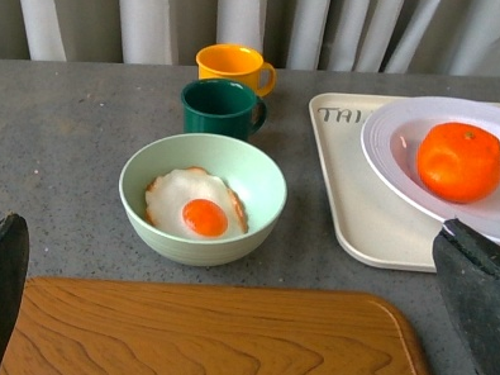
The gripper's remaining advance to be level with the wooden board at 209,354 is 124 millimetres.
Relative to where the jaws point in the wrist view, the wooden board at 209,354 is 211 millimetres down.
